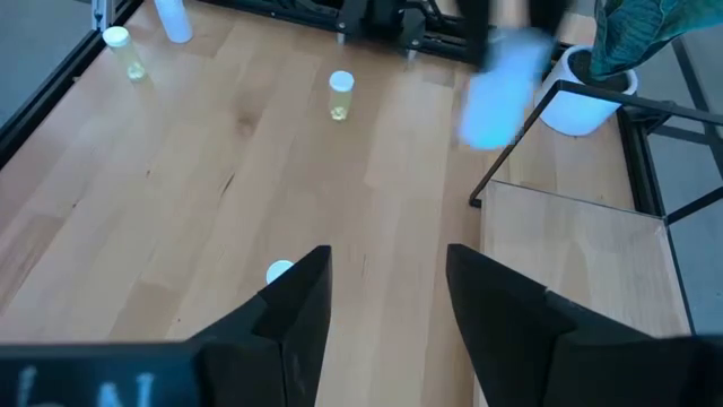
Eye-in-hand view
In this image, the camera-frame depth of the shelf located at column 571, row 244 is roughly 36 cm.
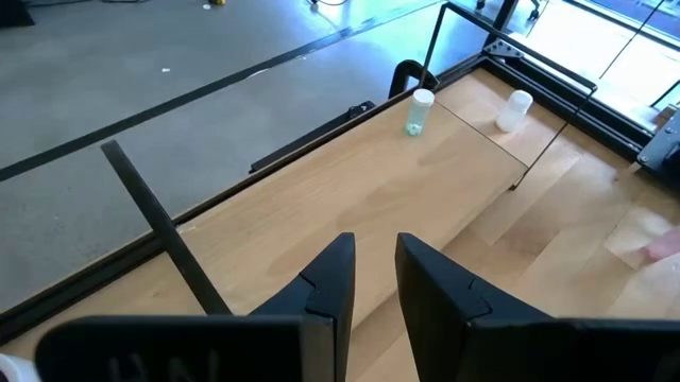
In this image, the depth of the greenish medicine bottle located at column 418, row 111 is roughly 45 cm.
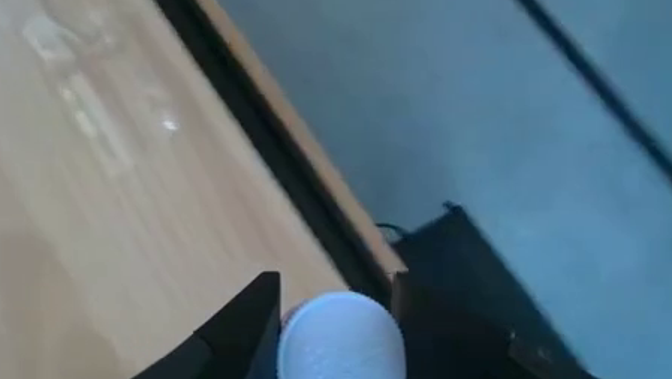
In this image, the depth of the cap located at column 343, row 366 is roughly 9 cm.
